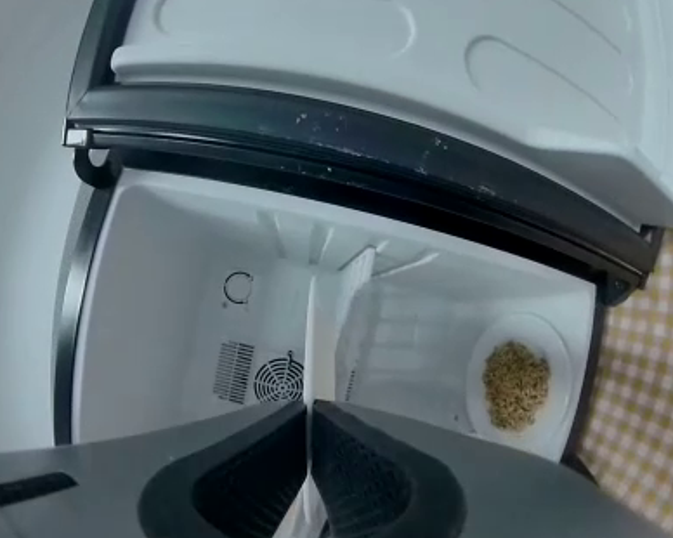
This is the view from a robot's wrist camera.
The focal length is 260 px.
### Where along the depth axis is point x=92, y=384, counting from the camera (inches)? Tell me briefly.
Around 5.6 inches.

### For this image, determine the depth of point x=189, y=141. (in inches) Tell me briefly.
Approximately 4.6 inches.

### Depth reading at point x=130, y=94 (inches)? Tell me briefly.
About 4.0 inches.

